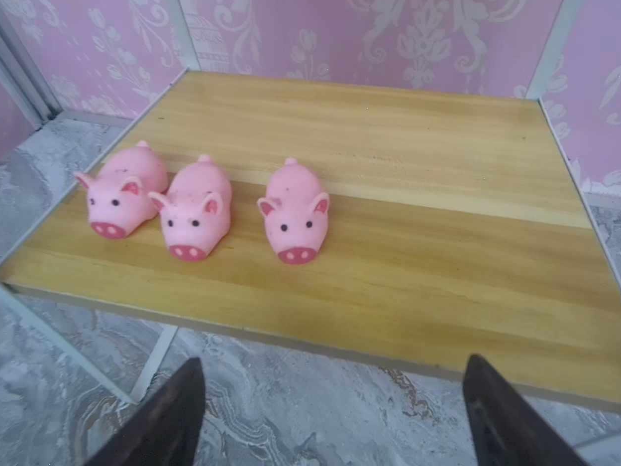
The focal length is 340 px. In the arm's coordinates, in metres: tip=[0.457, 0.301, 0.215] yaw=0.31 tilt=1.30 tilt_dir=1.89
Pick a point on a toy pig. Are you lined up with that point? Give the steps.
Toy pig: at (132, 175)
Where the gripper would land, going straight down: (334, 418)
Offset right in the image ~ -0.101 m
Offset up in the image ~ 0.090 m
Image right, in the arm's axes = (cos(yaw), sin(yaw)) = (cos(0.31), sin(0.31)) = (0.952, 0.305)
Image up, in the arm's axes = (-sin(yaw), cos(yaw)) = (-0.305, 0.952)
Move = offset right * image right + offset up * image up = -0.101 * (0.952, 0.305) + 0.090 * (-0.305, 0.952) = (-0.124, 0.055) m
Goal = tip + move = (0.457, 0.301) + (-0.124, 0.055) = (0.333, 0.356) m
Length of the move = sqrt((-0.124)**2 + 0.055**2) = 0.136 m
Lined up (within 0.02 m)? 0.136 >= 0.02, so no
